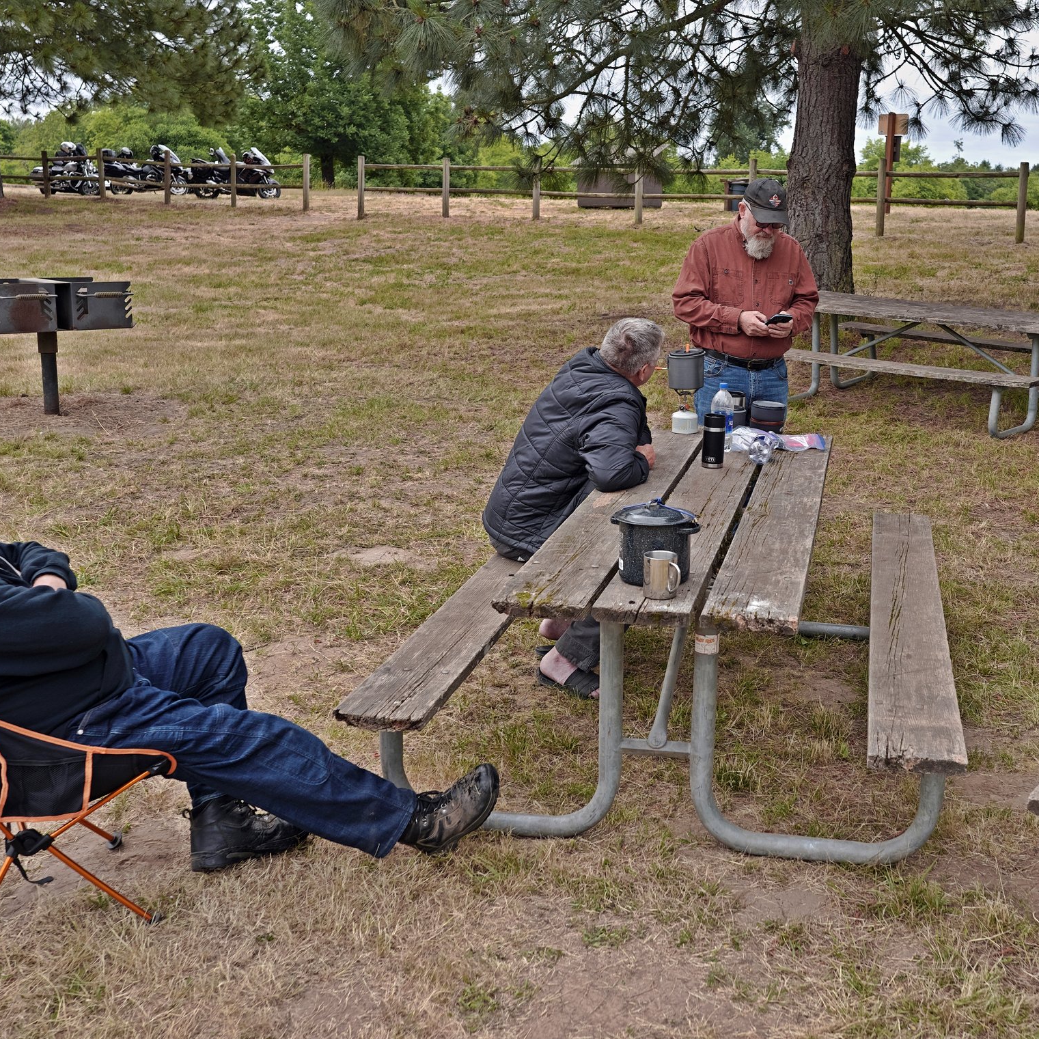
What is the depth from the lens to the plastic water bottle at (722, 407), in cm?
493.0
